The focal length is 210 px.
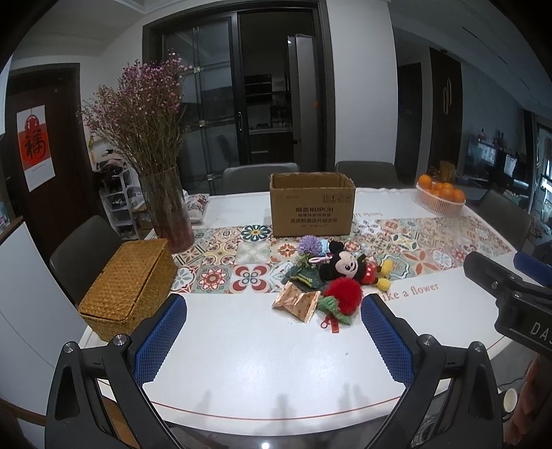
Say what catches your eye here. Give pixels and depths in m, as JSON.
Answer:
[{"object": "mouse plush", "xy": [348, 268], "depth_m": 0.417}, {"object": "woven lidded basket", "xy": [129, 280], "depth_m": 0.359}, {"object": "purple flower ball", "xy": [311, 244], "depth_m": 0.467}, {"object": "gold foil packet", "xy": [297, 304], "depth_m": 0.381}, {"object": "open cardboard box", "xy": [312, 206], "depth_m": 0.563}, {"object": "green pouch", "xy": [305, 276], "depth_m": 0.435}]

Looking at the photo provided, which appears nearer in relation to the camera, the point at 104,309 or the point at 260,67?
the point at 104,309

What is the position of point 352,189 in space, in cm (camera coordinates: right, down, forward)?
(20.9, -12.0, 53.1)

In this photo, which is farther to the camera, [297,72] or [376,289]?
[297,72]

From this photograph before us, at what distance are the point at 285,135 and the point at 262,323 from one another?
3425 millimetres

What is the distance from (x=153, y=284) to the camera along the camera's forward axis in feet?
1.275

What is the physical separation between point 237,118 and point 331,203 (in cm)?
139.3

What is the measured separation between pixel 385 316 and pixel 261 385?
0.286m

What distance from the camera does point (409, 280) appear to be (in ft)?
1.423

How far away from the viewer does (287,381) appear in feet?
0.917

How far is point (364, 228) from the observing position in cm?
64.7

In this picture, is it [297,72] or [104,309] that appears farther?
[297,72]

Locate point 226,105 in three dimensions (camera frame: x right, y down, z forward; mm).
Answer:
(-394, -1076, 1501)

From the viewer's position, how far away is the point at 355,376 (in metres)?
0.272

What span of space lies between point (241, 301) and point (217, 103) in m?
1.674

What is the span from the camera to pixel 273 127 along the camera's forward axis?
11.112 ft

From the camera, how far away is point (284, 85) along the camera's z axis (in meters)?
2.974

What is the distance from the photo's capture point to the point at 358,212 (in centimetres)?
73.1
